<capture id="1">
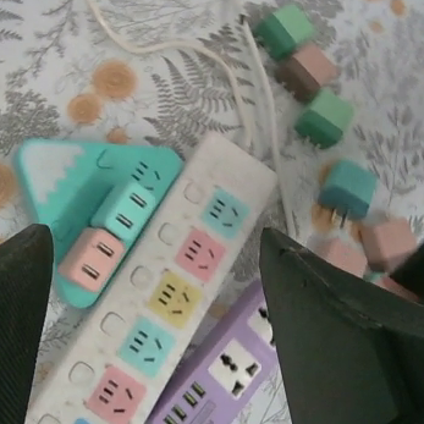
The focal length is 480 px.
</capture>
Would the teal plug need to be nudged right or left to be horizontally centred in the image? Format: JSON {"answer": "left"}
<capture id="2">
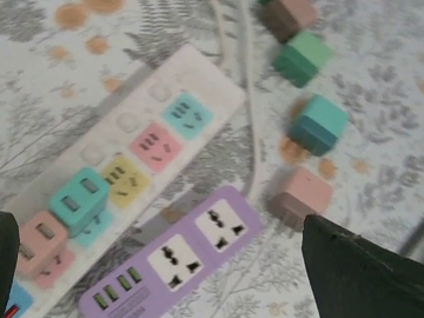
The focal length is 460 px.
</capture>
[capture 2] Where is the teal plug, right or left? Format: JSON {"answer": "right"}
